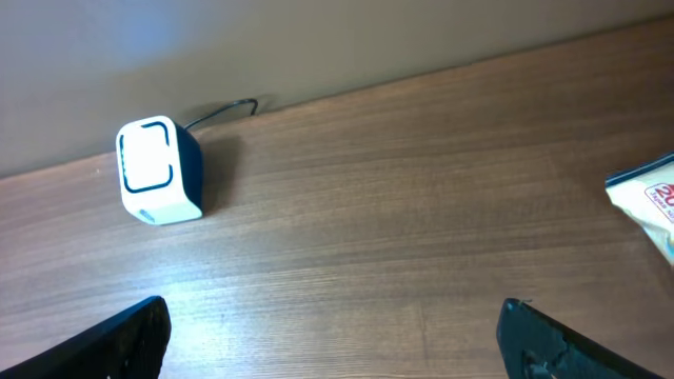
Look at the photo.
Operator: You're trying to reach the white packet located at column 648, row 200. Move left or right? Return JSON.
Robot: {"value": "right"}
Operator: In the approach direction, what's the distance between the fingertips and the white packet located at column 648, row 200? I need it in inches. Return JSON.
Robot: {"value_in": 8.1}
